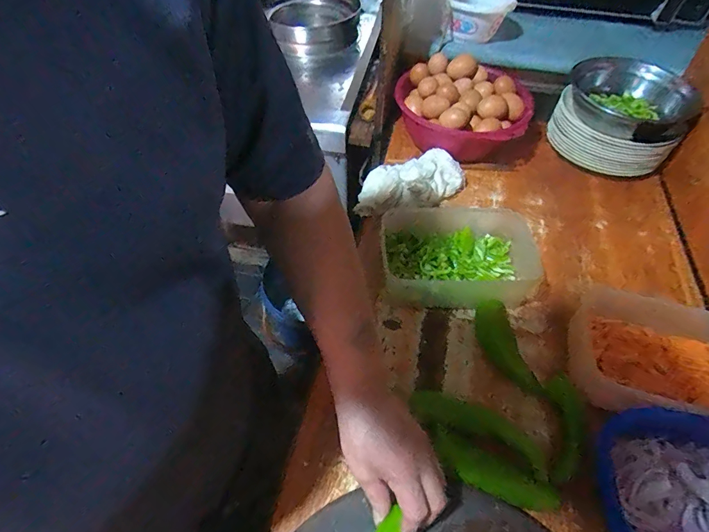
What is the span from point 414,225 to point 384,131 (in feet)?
1.052

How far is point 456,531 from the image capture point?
1.278 ft

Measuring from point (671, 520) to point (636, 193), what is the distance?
570 mm

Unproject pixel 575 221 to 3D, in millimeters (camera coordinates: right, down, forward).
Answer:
(391, -79, 703)

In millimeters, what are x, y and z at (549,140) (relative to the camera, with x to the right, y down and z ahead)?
(403, -260, 821)

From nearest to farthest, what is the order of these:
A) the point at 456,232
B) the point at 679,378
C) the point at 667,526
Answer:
1. the point at 667,526
2. the point at 679,378
3. the point at 456,232

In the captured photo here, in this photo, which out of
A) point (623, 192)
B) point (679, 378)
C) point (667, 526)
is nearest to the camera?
point (667, 526)

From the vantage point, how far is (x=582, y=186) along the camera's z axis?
79.7 cm

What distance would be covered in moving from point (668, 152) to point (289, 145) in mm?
687

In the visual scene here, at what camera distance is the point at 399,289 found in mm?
583

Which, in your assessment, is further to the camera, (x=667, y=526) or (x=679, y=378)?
(x=679, y=378)

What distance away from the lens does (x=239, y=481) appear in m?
0.491

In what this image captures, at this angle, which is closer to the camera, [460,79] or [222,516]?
[222,516]

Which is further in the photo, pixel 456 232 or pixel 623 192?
pixel 623 192

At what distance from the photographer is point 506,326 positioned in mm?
550

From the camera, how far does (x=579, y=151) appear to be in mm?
768

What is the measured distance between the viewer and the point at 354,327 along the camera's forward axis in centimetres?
39.0

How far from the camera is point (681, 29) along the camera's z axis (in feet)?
2.406

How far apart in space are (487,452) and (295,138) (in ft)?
1.272

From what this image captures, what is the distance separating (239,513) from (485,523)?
0.283 meters

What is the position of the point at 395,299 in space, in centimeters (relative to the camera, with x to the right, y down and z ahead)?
(6.0, 4.9, 58.2)

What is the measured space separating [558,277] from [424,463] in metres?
0.407

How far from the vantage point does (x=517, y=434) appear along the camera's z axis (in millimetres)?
466
